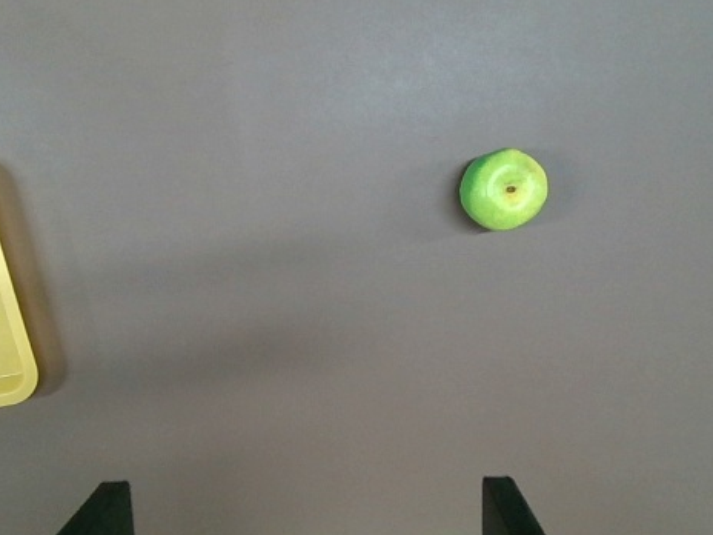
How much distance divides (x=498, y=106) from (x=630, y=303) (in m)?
0.26

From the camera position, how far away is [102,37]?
582mm

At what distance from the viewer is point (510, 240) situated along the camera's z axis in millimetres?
633

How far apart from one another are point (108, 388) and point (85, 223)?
0.18 m

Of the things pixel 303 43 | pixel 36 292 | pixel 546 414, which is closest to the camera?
pixel 303 43

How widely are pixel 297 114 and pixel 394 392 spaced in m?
0.32

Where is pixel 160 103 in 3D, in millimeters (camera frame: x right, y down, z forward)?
(-197, -165, 596)

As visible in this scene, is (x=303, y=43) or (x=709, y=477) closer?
(x=303, y=43)

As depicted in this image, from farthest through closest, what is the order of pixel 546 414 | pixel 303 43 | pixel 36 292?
pixel 546 414
pixel 36 292
pixel 303 43

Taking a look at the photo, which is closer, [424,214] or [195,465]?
[424,214]

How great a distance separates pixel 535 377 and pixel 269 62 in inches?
17.33

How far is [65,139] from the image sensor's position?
0.60 meters

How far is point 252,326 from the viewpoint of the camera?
25.35 inches

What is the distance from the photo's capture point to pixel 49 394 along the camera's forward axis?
0.65 m

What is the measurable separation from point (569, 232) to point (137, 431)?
0.52 m

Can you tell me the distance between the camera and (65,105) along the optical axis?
59.4cm

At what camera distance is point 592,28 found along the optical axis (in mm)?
593

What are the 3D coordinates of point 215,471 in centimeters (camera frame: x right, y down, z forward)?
(-16.1, 23.4, 67.6)

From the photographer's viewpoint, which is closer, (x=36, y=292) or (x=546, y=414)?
(x=36, y=292)

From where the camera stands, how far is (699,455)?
0.69 metres

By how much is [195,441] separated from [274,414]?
96 mm

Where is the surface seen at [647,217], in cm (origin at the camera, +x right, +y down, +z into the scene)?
(30.8, -5.3, 63.2)

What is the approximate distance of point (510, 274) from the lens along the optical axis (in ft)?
2.10
